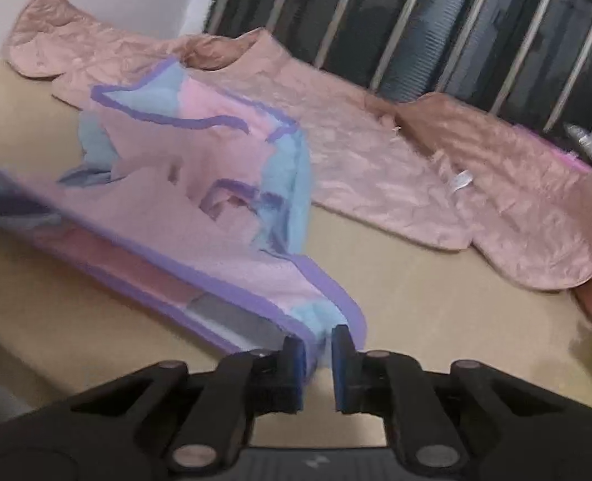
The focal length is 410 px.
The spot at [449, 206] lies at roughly 20 inches from the camera.
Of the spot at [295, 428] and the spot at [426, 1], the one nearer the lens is the spot at [295, 428].
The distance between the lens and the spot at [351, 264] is 13 inches.
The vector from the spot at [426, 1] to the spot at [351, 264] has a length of 30 inches.
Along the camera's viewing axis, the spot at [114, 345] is 8 inches out.
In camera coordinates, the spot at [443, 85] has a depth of 32 inches.
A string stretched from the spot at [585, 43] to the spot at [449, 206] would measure 24 inches.
